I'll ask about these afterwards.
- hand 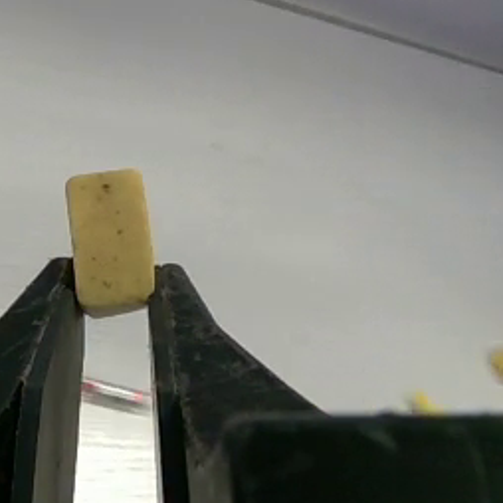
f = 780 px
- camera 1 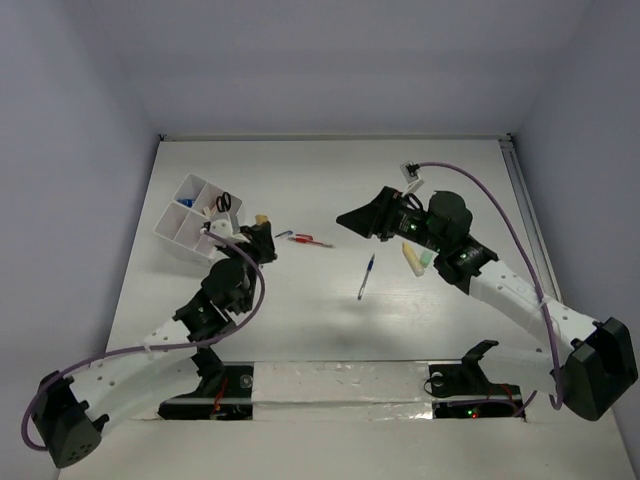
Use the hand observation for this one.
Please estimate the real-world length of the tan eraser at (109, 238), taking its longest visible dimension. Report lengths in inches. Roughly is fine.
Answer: I make the tan eraser at (109, 238) about 1 inch.
